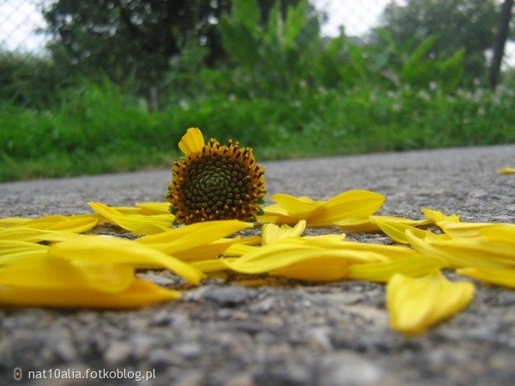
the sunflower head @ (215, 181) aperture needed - 1.1 inches
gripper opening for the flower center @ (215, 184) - 0.8 inches
